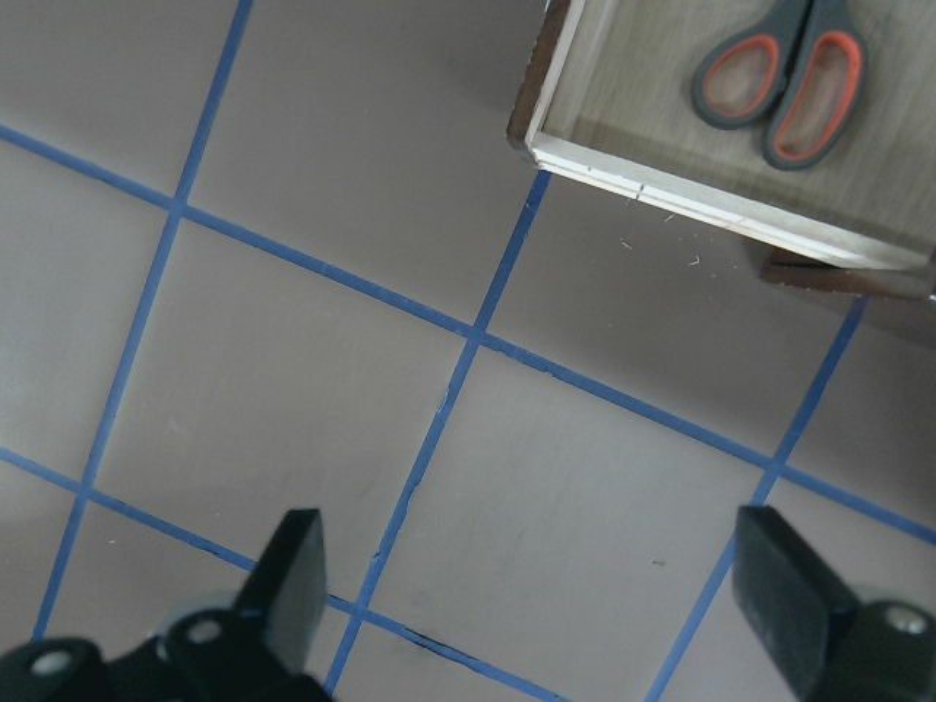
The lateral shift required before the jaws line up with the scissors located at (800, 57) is 13.3 cm to the right.
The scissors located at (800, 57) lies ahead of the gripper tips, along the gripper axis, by 19.4 cm.
